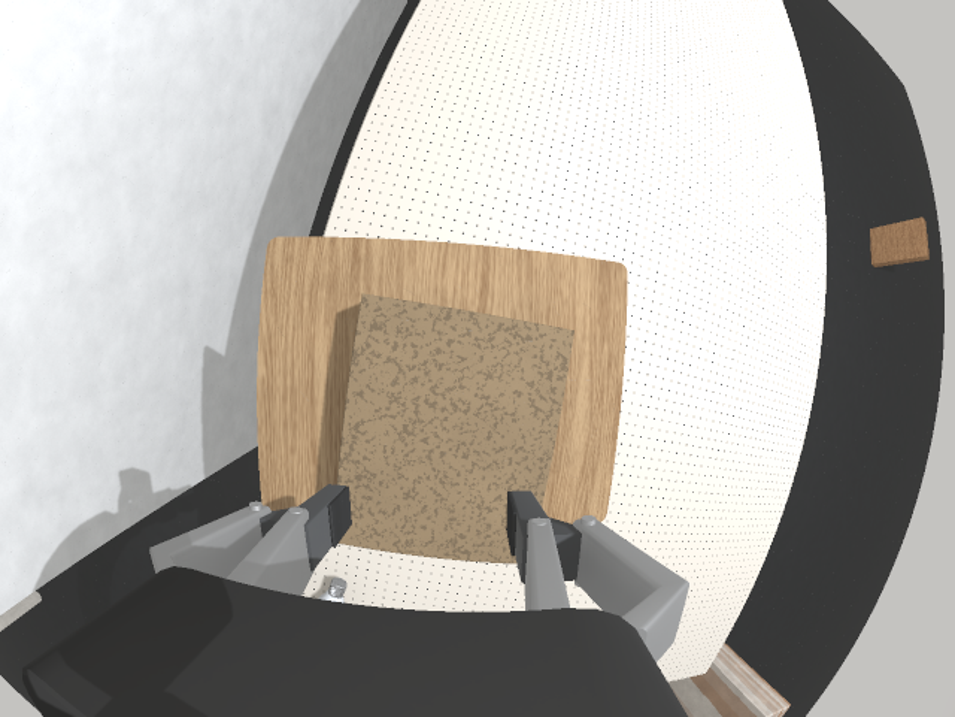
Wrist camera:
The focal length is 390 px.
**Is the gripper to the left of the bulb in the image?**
nope

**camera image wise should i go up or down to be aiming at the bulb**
down

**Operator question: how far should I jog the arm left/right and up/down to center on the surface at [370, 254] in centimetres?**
left 7.6; up 15.1

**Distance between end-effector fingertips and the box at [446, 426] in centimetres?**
17.1

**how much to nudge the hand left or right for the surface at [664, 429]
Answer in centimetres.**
right 22.5

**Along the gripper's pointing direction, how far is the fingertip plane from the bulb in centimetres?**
18.4

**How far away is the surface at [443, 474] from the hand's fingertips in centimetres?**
17.7

